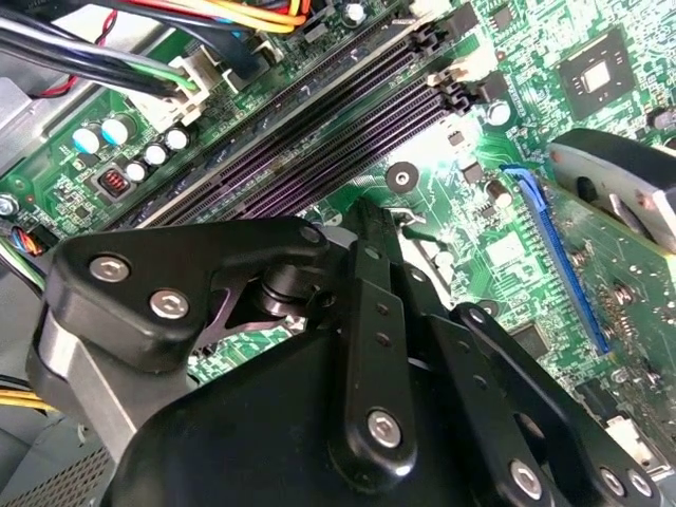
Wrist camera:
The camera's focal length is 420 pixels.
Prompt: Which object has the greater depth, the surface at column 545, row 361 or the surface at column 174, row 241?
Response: the surface at column 545, row 361

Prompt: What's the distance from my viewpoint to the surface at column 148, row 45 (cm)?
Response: 12.5 centimetres

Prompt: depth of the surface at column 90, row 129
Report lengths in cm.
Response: 12.6 centimetres

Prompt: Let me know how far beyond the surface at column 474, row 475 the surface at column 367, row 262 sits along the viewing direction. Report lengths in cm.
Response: 4.3 centimetres

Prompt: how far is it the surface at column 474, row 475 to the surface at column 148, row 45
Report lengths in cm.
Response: 13.9 centimetres

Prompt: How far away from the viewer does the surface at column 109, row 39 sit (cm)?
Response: 12.7 centimetres

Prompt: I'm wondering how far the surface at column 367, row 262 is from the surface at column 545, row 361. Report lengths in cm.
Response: 13.7 centimetres

